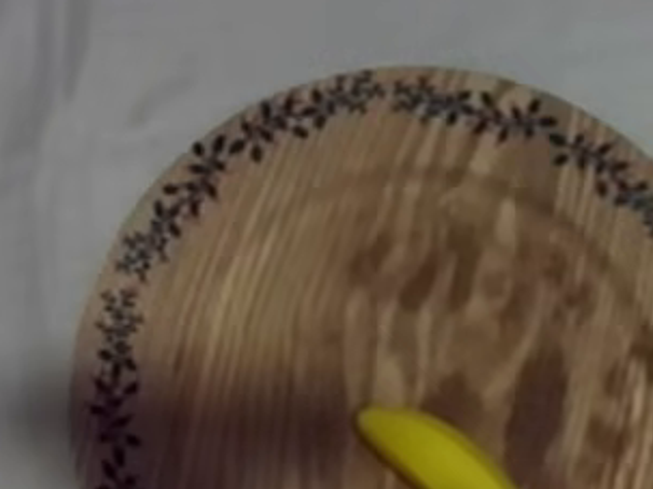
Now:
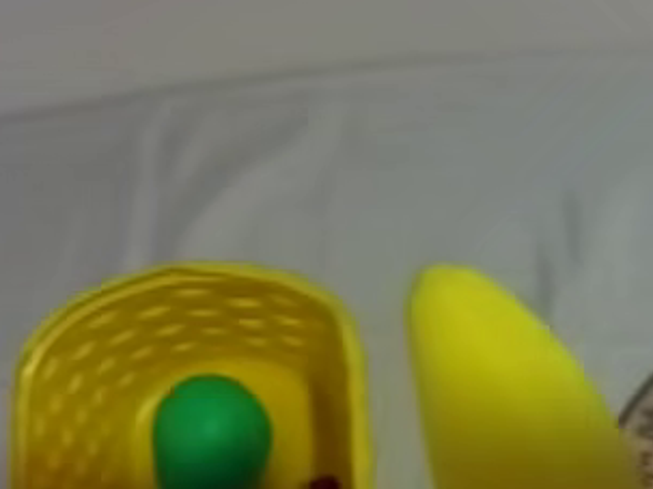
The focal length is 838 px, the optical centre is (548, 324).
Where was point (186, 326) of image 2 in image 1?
out of view
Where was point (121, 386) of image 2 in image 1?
out of view
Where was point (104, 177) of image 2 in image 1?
out of view
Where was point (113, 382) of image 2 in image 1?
out of view
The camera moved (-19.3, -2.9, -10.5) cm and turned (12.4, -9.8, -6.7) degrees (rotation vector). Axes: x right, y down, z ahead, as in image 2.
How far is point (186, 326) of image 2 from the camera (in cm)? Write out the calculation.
Match in image 1: out of view, so can't triangulate
Depth ≈ 42.6 cm
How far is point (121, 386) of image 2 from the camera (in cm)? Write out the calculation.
Match in image 1: out of view, so can't triangulate
Depth ≈ 42.7 cm
